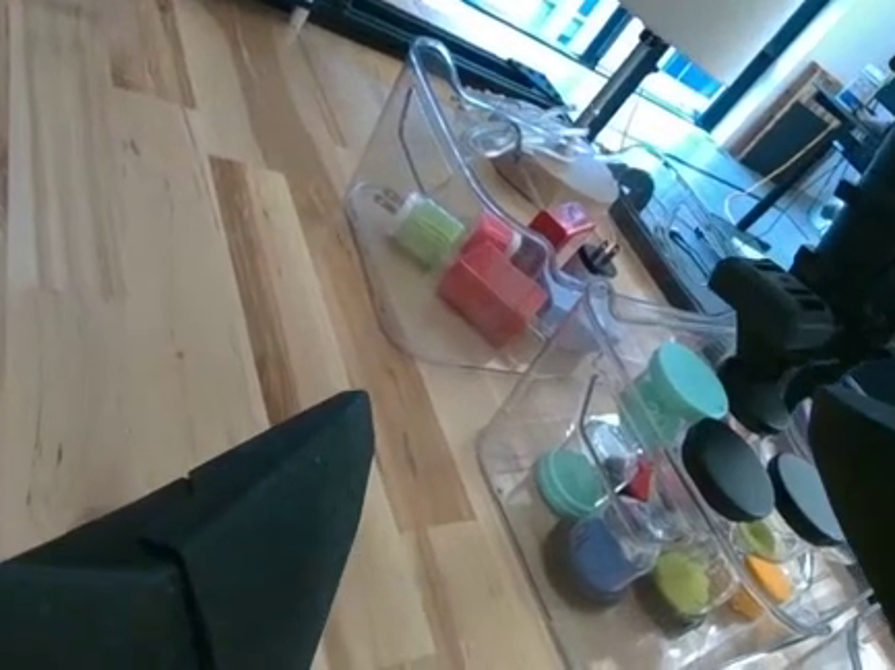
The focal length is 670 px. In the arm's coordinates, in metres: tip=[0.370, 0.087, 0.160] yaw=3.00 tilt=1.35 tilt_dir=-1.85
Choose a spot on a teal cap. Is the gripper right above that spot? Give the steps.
Teal cap: at (681, 391)
Going straight down, the gripper lands: below the image
Error right in the image: about 0.111 m
Error up in the image: about 0.140 m
Image right, in the arm's axes = (cos(yaw), sin(yaw)) = (cos(3.00), sin(3.00)) = (-0.990, 0.141)
Image up, in the arm's axes = (-sin(yaw), cos(yaw)) = (-0.141, -0.990)
Move = error right * image right + error up * image up = 0.111 * (-0.990, 0.141) + 0.140 * (-0.141, -0.990) = (-0.130, -0.123) m
Goal = tip + move = (0.370, 0.087) + (-0.130, -0.123) = (0.240, -0.036) m
Distance to move = sqrt((-0.130)^2 + (-0.123)^2) = 0.179 m
Lined up (within 0.02 m)? 0.179 >= 0.02, so no
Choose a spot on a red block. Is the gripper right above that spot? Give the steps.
Red block: at (486, 282)
Going straight down, the gripper lands: below the image
Error right in the image: about 0.041 m
Error up in the image: about 0.254 m
Image right, in the arm's axes = (cos(yaw), sin(yaw)) = (cos(3.00), sin(3.00)) = (-0.990, 0.141)
Image up, in the arm's axes = (-sin(yaw), cos(yaw)) = (-0.141, -0.990)
Move = error right * image right + error up * image up = 0.041 * (-0.990, 0.141) + 0.254 * (-0.141, -0.990) = (-0.076, -0.246) m
Goal = tip + move = (0.370, 0.087) + (-0.076, -0.246) = (0.294, -0.159) m
Distance to move = sqrt((-0.076)^2 + (-0.246)^2) = 0.257 m
Lined up (within 0.02 m)? 0.257 >= 0.02, so no
